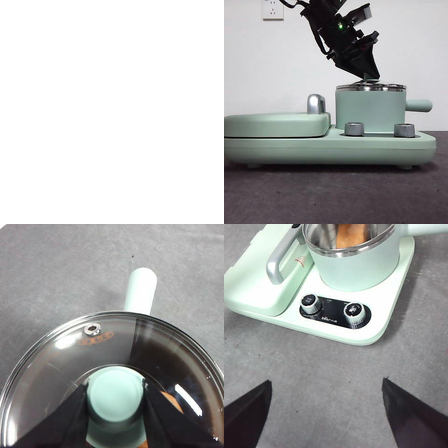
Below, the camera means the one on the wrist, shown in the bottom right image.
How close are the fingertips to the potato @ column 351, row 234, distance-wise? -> 28.6 centimetres
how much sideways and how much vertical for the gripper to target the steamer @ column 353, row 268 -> right by 4.2 centimetres, up by 5.0 centimetres
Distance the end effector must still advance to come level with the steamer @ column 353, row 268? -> 24.3 centimetres
